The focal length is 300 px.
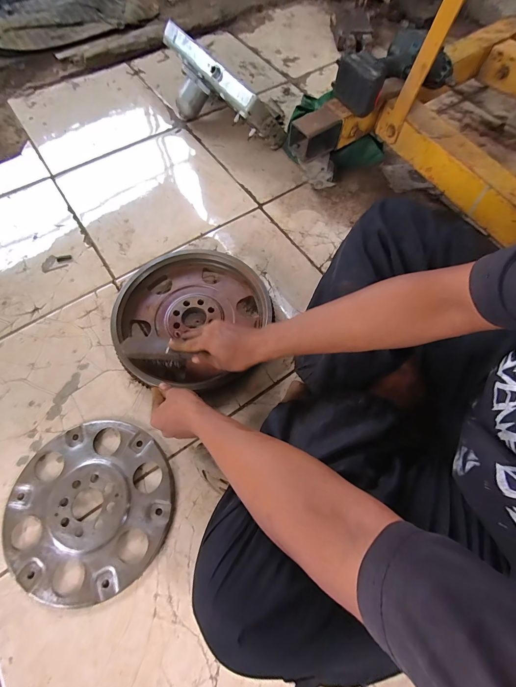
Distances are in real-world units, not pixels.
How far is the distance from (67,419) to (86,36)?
1238 mm

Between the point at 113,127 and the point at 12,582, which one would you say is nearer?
the point at 12,582

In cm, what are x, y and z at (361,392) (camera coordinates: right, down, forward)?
(15.7, 7.4, 45.1)

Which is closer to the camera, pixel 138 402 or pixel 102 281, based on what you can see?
pixel 138 402

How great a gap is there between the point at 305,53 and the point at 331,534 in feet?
4.679

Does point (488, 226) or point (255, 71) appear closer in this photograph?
point (488, 226)

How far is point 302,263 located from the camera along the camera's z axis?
711mm

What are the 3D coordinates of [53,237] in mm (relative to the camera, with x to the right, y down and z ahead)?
(-489, -254, 714)

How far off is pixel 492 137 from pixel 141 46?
3.804 feet

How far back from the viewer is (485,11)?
110.0 cm

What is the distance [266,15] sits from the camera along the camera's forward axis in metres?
1.098

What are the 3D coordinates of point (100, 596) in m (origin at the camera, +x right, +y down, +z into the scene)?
(-0.235, 0.377, 0.445)

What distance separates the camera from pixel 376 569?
0.205m

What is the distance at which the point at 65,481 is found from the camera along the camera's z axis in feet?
1.646

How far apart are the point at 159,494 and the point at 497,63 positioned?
1295mm

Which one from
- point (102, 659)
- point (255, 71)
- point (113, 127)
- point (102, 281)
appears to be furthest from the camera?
point (255, 71)

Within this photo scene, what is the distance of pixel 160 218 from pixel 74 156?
13.98 inches

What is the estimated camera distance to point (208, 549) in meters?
0.310

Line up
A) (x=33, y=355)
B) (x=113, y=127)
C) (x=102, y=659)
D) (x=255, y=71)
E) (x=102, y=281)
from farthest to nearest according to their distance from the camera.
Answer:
(x=255, y=71) → (x=113, y=127) → (x=102, y=281) → (x=33, y=355) → (x=102, y=659)

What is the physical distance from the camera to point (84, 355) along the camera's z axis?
1.981 feet

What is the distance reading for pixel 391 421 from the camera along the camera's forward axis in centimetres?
41.1

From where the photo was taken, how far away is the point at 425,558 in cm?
19.5

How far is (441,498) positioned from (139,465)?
46.2cm
